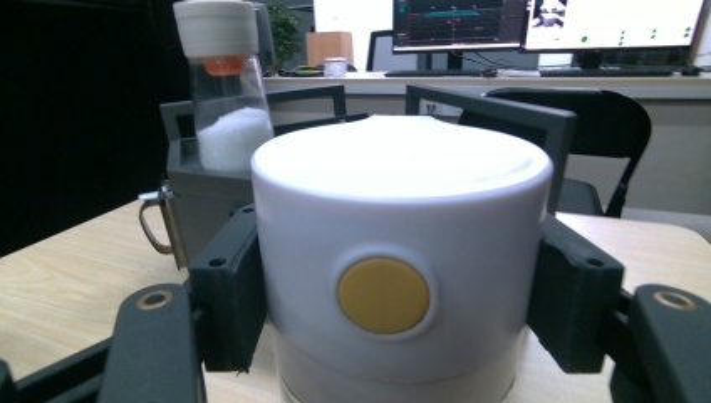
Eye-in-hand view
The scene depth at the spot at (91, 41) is 1.3m.
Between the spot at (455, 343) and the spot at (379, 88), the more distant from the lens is the spot at (379, 88).
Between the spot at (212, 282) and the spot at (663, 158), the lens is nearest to the spot at (212, 282).
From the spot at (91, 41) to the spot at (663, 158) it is 2.1m.
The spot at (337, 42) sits 4.0m from the camera.
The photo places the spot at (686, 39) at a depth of 1.4m.
